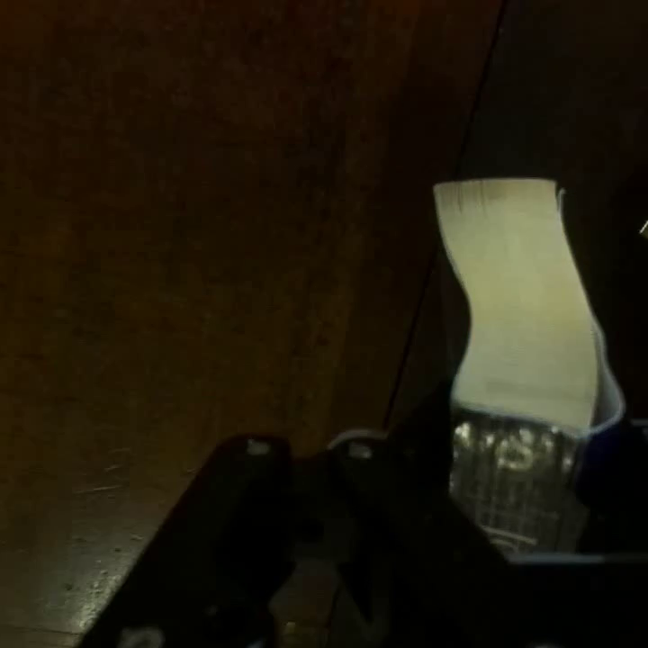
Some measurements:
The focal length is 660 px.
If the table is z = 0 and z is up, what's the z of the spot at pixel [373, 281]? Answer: 0.000 m
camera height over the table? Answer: 0.348 m
